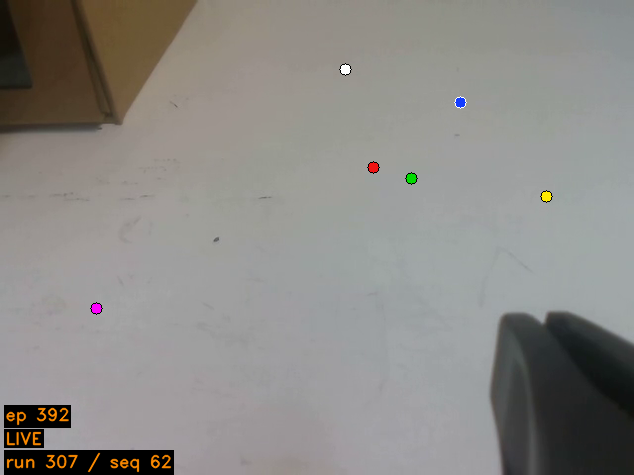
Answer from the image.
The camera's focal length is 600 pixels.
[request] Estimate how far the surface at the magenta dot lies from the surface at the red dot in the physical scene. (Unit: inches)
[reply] 7.5 inches.
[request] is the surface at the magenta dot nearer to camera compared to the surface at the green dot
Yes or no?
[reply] Yes.
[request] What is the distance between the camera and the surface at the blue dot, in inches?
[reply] 17.7 inches.
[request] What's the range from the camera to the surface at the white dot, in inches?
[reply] 19.8 inches.
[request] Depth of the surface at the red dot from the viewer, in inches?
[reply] 15.4 inches.
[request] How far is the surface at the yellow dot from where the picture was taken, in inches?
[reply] 14.1 inches.
